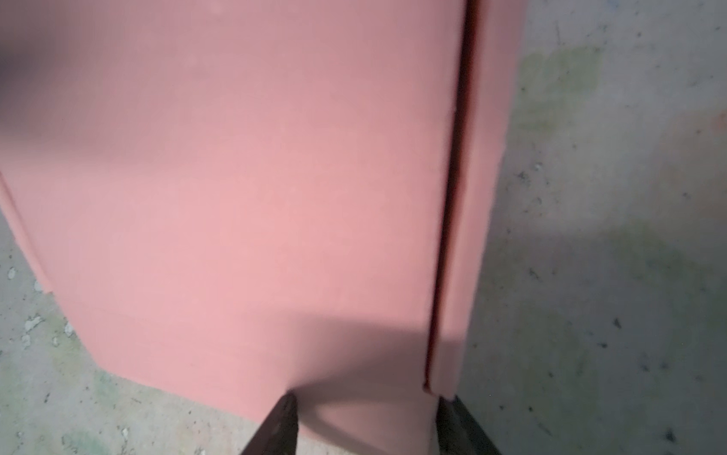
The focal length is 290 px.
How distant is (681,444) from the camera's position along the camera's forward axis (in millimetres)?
87

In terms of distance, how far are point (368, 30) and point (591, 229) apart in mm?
99

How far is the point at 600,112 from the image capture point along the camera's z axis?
0.341ft

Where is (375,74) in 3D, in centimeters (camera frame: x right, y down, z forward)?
(0.2, -2.3, 4.8)

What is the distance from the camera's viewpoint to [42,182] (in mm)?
82

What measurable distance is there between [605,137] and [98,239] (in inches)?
6.55

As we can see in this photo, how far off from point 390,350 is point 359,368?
0.47 inches

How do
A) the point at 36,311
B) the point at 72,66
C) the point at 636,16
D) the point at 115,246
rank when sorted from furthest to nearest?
1. the point at 36,311
2. the point at 636,16
3. the point at 115,246
4. the point at 72,66

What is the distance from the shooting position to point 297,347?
0.081 meters

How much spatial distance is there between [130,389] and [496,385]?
17.3 centimetres

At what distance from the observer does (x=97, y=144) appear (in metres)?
0.067

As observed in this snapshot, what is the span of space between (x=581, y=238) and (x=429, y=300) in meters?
0.073

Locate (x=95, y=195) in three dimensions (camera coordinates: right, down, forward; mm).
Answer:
(-69, -8, 76)

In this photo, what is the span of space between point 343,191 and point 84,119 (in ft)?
0.200

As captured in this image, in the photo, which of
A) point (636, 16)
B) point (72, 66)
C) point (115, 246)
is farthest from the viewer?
point (636, 16)

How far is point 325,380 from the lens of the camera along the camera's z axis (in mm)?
84

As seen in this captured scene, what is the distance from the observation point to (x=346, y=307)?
6.9 centimetres

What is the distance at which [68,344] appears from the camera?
0.158m

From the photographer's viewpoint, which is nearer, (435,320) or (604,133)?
(435,320)

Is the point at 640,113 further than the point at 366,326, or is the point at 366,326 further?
the point at 640,113

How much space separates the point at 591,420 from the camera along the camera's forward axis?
0.093 m

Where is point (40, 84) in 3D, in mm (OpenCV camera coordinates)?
(-72, -30, 66)

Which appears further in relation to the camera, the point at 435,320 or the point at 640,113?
the point at 640,113
